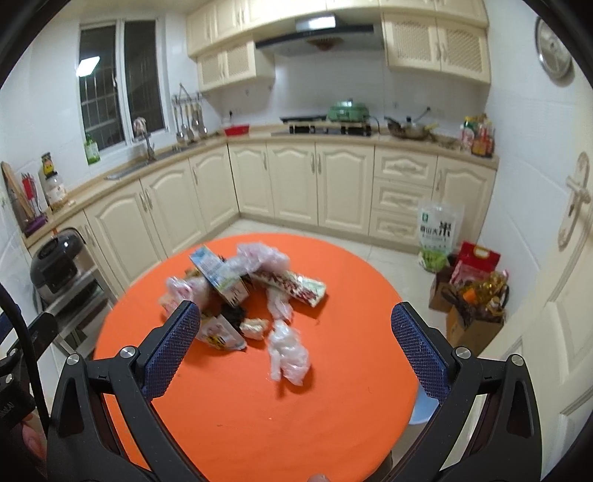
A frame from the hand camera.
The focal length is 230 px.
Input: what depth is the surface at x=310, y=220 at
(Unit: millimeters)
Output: about 1771 mm
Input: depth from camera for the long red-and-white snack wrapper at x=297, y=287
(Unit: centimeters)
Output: about 36.4 cm
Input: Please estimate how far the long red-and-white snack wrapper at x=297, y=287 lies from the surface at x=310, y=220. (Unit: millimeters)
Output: about 1432 mm
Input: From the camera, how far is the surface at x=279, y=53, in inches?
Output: about 59.5 in
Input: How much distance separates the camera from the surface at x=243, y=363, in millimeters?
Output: about 276 mm
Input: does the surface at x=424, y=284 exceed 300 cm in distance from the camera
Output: no
